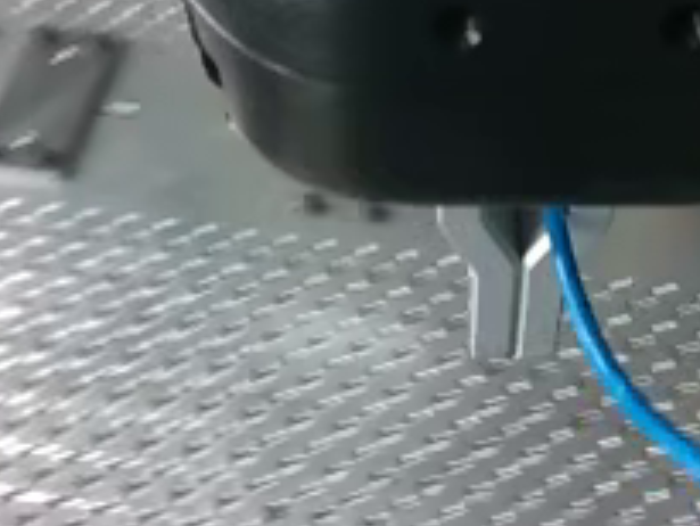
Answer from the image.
Which has more distance from the camera: point [165, 59] or point [585, 514]? Use a full sentence.
Between point [585, 514] and point [165, 59], the greater distance from the camera belongs to point [165, 59].

What is the true 3D distance from point [165, 59] to point [462, 367] (metres)? Roughly is fine. Use a full sentence.
The distance from point [165, 59] to point [462, 367] is 0.25 metres.

Which of these two is further from the camera: point [462, 367], point [35, 11]? Use a full sentence.
When point [462, 367] and point [35, 11] are compared by camera distance, the farther is point [35, 11].

How far off is point [29, 63] from whoever took this picture (metres)? Roughly is fine. Use a full sentence.
The picture puts point [29, 63] at a depth of 0.58 metres.

Find the real distance, not the image one, between point [35, 11] and point [688, 333]. Use metres. Roughly is fine. Use a full sentence.
The actual distance between point [35, 11] and point [688, 333] is close to 0.40 metres.

